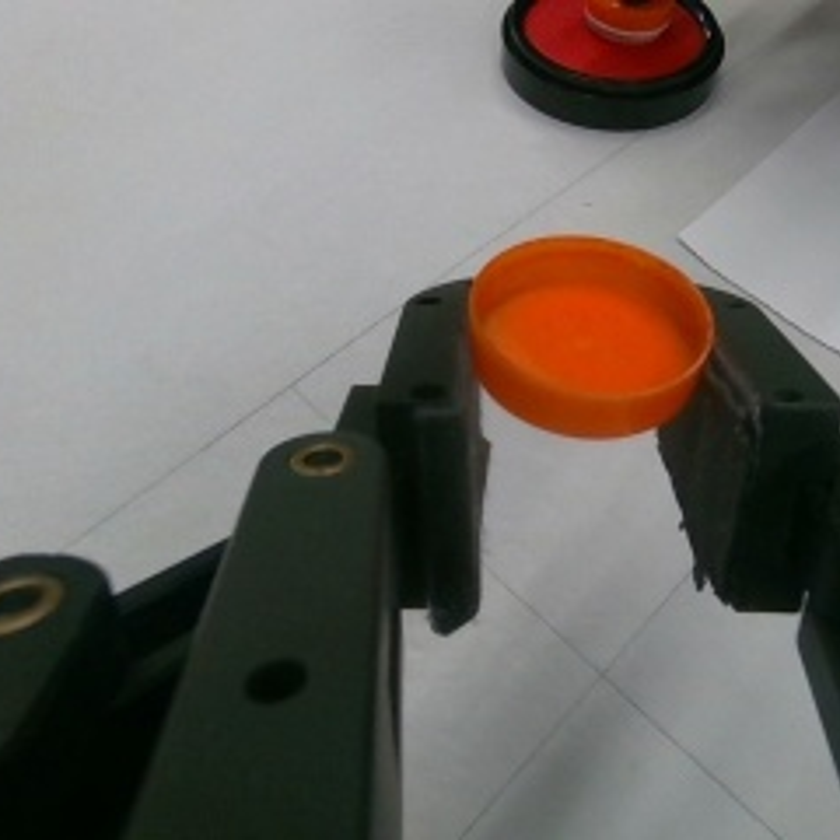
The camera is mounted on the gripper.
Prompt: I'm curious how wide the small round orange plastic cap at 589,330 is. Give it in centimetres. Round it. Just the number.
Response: 3

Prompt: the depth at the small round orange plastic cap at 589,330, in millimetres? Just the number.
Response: 107

